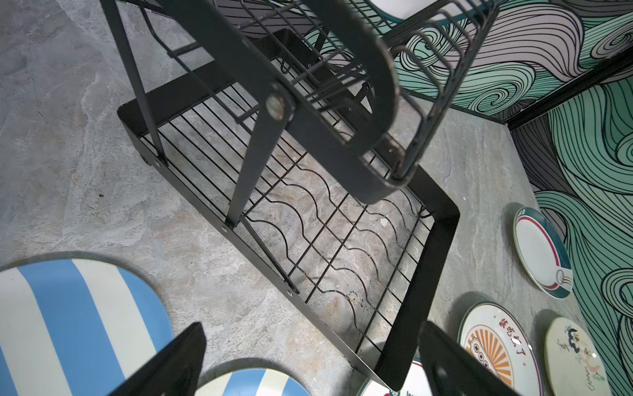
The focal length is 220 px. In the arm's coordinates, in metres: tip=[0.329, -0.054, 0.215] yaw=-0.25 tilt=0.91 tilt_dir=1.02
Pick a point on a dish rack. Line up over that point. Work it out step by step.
Dish rack: pixel (264, 134)
Going straight down, the gripper lands at: (252, 308)
Gap right in the picture ≈ -0.028 m (as if seen from straight overhead; perspective puts the point's pixel right of the landing spot)
Gap up in the picture ≈ 0.071 m
Picture right, in the arm's axes = (cos(yaw), sin(yaw)) = (cos(-0.25), sin(-0.25)) = (0.969, -0.247)
Picture up, in the arm's axes = (-sin(yaw), cos(yaw)) = (0.247, 0.969)
Move = gap right × picture right + gap up × picture up = -0.028 × (0.969, -0.247) + 0.071 × (0.247, 0.969) = (-0.010, 0.076) m
New position = tip + move = (0.329, -0.054) + (-0.010, 0.076) = (0.319, 0.022) m
Length of the move = √((-0.010)² + 0.076²) = 0.077 m
Already lined up (within 0.02 m)? 0.077 ≥ 0.02, so no
